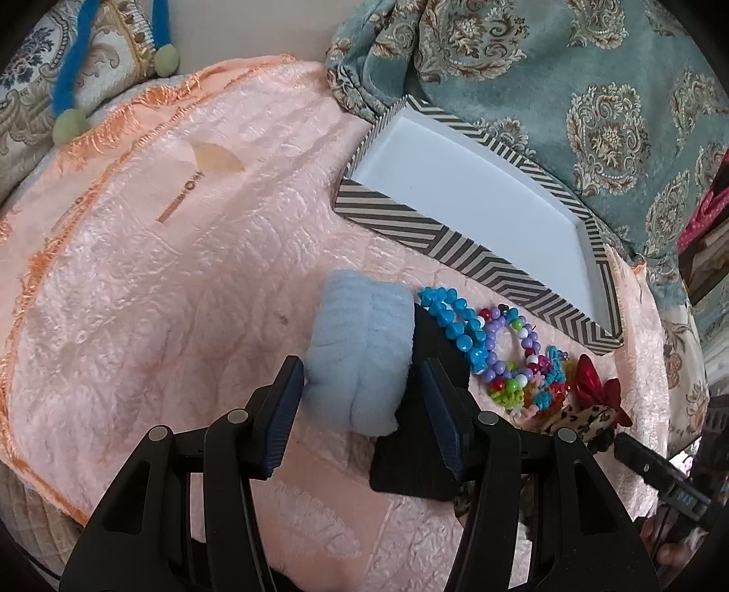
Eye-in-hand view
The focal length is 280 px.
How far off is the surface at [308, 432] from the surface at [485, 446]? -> 91 millimetres
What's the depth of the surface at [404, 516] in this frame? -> 118 millimetres
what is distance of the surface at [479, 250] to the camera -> 186 millimetres
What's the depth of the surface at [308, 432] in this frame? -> 128 millimetres
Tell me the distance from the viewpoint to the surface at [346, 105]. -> 301 millimetres
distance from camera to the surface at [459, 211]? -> 253 millimetres
